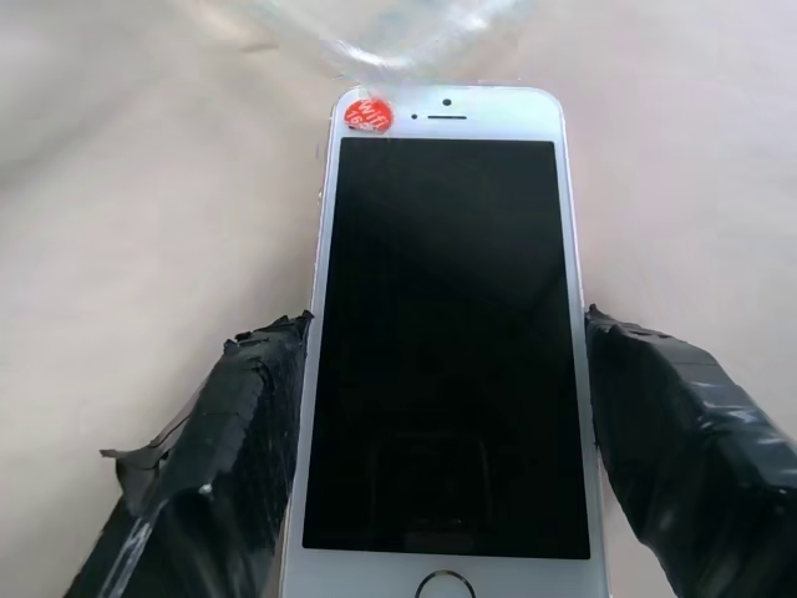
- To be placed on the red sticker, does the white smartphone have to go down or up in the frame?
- up
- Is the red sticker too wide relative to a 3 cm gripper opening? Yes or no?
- no
